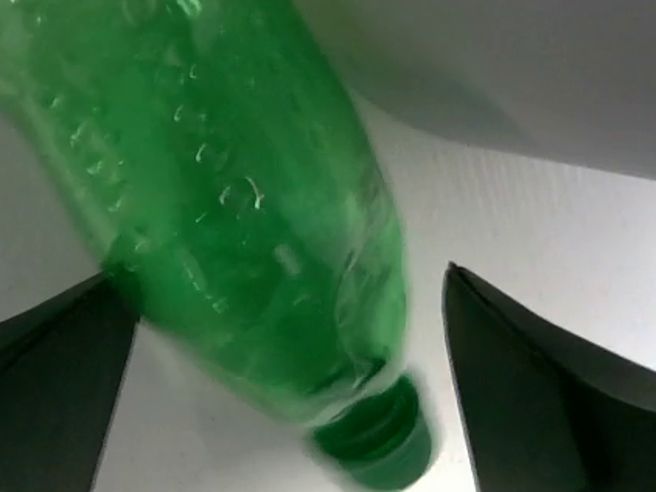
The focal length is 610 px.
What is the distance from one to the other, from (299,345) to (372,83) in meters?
0.067

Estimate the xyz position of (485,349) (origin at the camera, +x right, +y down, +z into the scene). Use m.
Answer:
(0.029, 0.019, 0.114)

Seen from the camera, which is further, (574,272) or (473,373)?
(574,272)

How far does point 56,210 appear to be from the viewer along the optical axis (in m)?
0.141

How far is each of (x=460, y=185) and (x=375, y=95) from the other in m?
0.039

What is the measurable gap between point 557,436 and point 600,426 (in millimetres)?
13

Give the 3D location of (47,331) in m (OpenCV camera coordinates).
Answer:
(-0.047, 0.014, 0.100)

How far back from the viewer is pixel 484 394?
116 mm

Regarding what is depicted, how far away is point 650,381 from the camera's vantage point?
83mm

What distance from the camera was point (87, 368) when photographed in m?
0.117

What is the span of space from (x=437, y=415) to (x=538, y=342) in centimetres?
9.6

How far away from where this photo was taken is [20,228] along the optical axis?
0.455 ft

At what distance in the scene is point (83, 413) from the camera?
0.115 m

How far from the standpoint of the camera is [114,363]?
0.133 m

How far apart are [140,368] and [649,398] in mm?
118

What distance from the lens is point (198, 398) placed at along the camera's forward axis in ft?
0.527

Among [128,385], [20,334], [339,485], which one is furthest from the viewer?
[339,485]

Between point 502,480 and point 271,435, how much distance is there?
79mm

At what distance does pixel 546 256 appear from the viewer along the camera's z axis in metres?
0.190

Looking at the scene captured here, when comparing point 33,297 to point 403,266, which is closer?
point 33,297

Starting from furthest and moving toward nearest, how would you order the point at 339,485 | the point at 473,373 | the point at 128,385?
the point at 339,485 > the point at 128,385 > the point at 473,373

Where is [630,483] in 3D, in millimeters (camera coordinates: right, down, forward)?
(31, 24, 64)

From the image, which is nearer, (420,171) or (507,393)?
(507,393)
